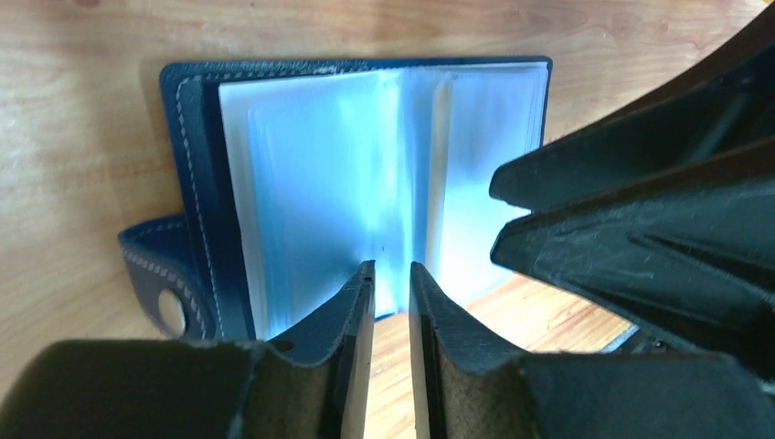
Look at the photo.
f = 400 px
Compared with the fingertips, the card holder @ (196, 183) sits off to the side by two inches left.
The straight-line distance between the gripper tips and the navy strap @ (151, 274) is three inches.
